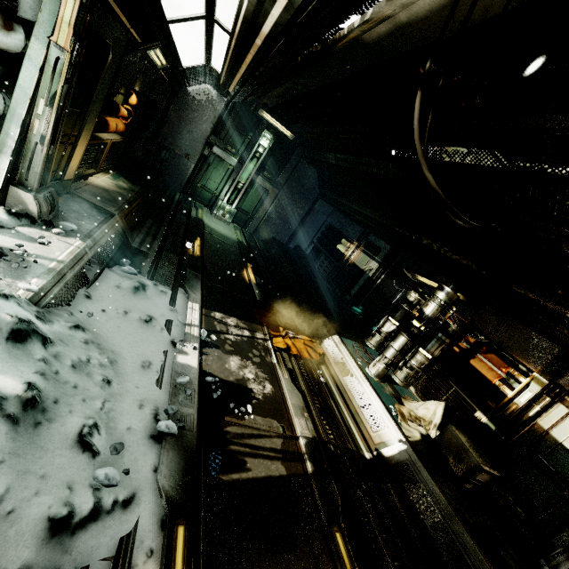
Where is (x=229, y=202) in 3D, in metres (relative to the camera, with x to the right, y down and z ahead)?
(-2.35, -3.53, 12.22)

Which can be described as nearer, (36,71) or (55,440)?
(55,440)

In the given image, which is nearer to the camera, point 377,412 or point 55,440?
point 55,440

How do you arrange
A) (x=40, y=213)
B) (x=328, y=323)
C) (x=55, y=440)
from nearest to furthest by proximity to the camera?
(x=55, y=440) < (x=40, y=213) < (x=328, y=323)

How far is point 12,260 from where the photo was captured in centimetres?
293

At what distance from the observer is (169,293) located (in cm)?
495

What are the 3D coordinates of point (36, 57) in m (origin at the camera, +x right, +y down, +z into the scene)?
(-2.54, -2.33, 2.92)

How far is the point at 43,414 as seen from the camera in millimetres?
2068

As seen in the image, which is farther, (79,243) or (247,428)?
(79,243)

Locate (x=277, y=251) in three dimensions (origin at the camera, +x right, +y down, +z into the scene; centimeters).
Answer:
(-29, -143, 1222)

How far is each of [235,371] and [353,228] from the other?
9035mm

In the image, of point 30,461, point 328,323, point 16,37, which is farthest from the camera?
point 328,323

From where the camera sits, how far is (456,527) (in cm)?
365

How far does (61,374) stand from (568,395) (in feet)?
23.0

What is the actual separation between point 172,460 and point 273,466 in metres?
1.21

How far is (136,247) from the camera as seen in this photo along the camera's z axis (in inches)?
225

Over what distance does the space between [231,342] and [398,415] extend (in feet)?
10.9

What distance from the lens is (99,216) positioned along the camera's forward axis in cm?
488

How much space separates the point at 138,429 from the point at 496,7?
5.06m

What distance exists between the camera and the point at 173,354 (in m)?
3.81

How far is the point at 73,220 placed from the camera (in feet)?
14.1

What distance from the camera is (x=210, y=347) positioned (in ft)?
14.5

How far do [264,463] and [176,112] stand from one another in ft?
39.1
